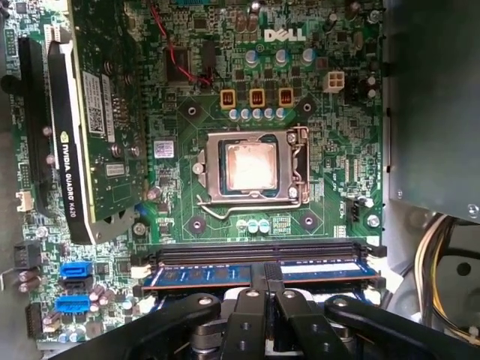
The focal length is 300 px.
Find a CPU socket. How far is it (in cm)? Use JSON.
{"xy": [257, 169], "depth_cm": 19.2}
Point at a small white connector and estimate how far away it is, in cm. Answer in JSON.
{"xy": [334, 80], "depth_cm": 18.0}
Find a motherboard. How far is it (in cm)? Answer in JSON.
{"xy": [227, 116], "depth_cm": 19.3}
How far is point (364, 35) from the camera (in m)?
0.189
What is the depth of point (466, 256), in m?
0.211
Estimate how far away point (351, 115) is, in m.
0.194
